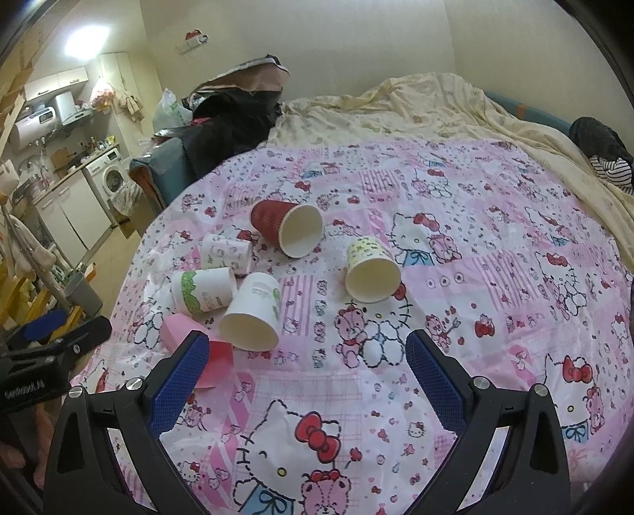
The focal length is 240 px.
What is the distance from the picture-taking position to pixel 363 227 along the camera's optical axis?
1.393 ft

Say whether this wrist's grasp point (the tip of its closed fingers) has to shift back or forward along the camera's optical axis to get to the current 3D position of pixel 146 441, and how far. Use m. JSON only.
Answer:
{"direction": "back", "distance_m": 0.088}

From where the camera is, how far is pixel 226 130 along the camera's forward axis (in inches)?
34.61

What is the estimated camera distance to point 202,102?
91.6 cm

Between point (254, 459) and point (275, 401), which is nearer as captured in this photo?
point (254, 459)

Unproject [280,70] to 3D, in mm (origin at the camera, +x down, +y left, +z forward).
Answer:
(-927, 126, 901)

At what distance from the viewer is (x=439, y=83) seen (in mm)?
978

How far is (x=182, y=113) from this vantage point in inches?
36.71

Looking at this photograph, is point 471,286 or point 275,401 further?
point 471,286

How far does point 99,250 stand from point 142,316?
236.8 cm

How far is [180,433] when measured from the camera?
19.6 cm

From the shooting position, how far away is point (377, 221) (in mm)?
430

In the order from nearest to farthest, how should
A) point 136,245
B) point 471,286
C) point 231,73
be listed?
1. point 471,286
2. point 231,73
3. point 136,245

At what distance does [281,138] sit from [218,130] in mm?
264

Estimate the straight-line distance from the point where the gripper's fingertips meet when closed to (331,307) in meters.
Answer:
0.188

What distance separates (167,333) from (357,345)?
232 millimetres

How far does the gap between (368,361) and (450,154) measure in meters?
0.681

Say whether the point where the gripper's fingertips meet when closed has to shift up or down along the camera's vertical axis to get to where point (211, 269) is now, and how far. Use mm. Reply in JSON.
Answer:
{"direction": "up", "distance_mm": 27}

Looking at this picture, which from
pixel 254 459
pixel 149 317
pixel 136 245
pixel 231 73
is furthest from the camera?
pixel 136 245

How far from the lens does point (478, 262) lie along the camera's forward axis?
0.301 m

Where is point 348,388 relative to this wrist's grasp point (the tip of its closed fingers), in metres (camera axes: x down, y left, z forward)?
(0.095, -0.043, 0.102)

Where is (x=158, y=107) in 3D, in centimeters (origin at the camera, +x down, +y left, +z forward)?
(-78.2, 74.8, 87.2)

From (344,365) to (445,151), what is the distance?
72.5 centimetres

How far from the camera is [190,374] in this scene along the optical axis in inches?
3.48

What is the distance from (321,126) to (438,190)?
80.4cm

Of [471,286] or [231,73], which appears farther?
[231,73]

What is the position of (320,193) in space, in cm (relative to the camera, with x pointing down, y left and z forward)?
(-15.7, -3.0, 53.1)
